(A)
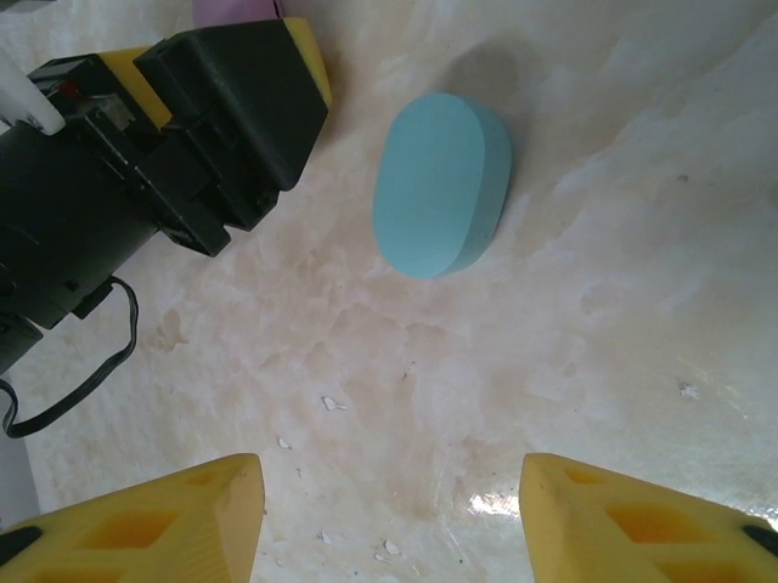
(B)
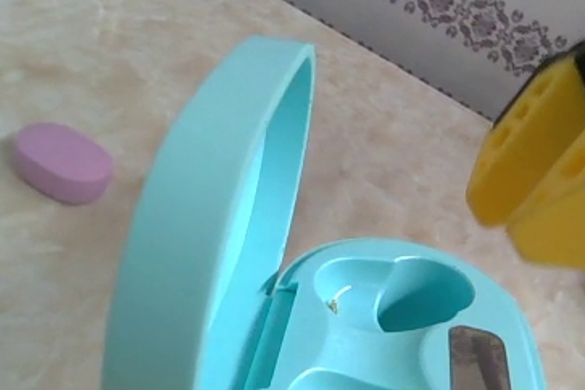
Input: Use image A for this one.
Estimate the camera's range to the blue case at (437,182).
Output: Roughly 14.9 centimetres
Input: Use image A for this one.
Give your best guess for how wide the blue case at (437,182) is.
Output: Roughly 4.3 centimetres
